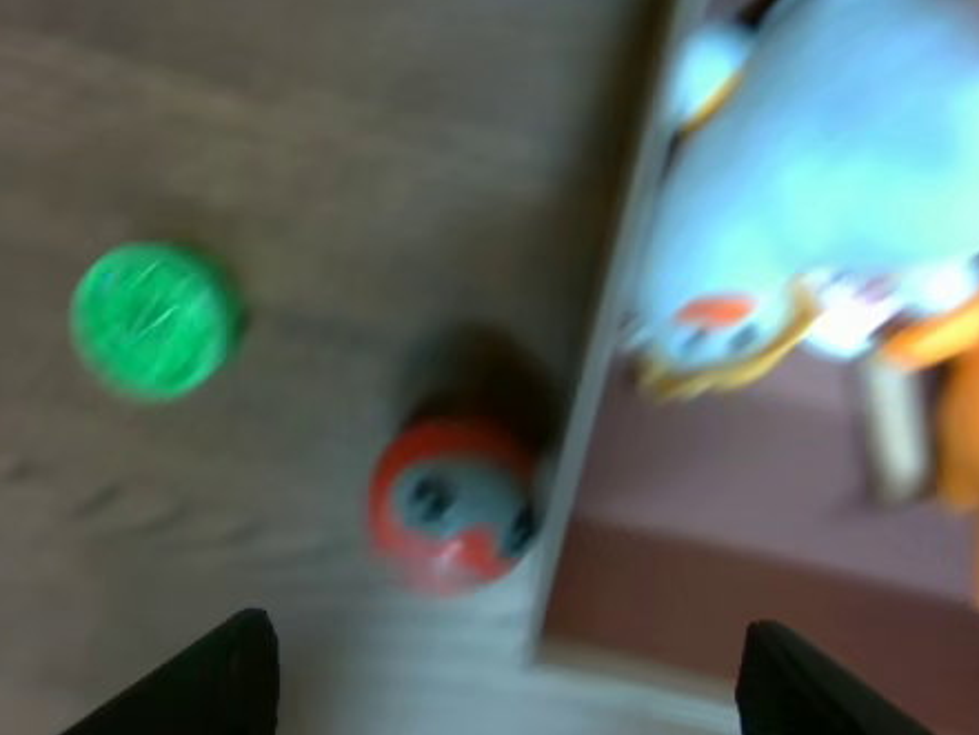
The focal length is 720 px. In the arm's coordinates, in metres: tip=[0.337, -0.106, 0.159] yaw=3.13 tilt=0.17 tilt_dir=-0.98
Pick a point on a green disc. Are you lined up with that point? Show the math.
Green disc: at (152, 300)
Where the gripper would land: (558, 342)
Error right in the image ~ -0.134 m
Error up in the image ~ 0.015 m
Image right, in the arm's axes = (cos(yaw), sin(yaw)) = (cos(3.13), sin(3.13)) = (-1.000, 0.012)
Image up, in the arm's axes = (-sin(yaw), cos(yaw)) = (-0.012, -1.000)
Move = error right * image right + error up * image up = -0.134 * (-1.000, 0.012) + 0.015 * (-0.012, -1.000) = (0.134, -0.017) m
Goal = tip + move = (0.337, -0.106) + (0.134, -0.017) = (0.471, -0.123) m
Length of the move = sqrt(0.134**2 + (-0.017)**2) = 0.135 m
Lined up (within 0.02 m)? 0.135 >= 0.02, so no
